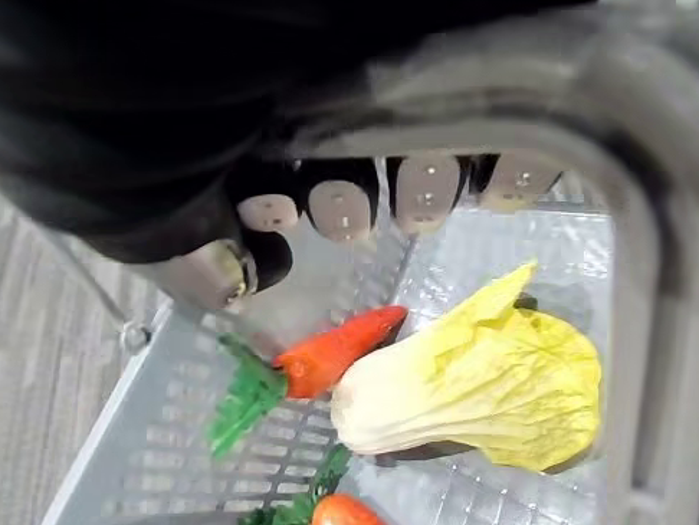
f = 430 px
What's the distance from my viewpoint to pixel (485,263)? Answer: 37.8 cm.
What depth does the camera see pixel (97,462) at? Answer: 22.2 cm.
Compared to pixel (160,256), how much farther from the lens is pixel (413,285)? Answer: 31.6 cm.
